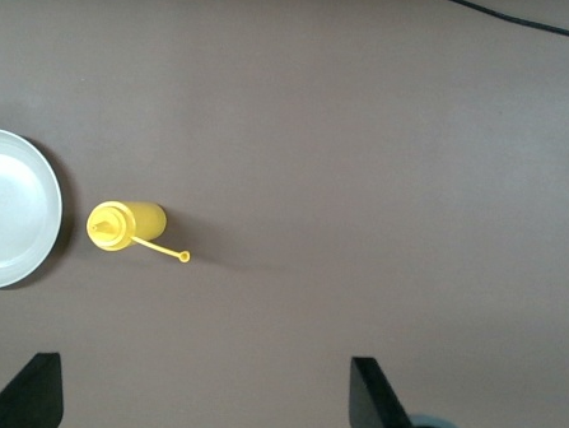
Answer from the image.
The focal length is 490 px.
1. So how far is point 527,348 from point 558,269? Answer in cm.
10.0 cm.
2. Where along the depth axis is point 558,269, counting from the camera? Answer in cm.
61.0 cm.
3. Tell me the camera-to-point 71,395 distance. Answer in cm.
60.8 cm.
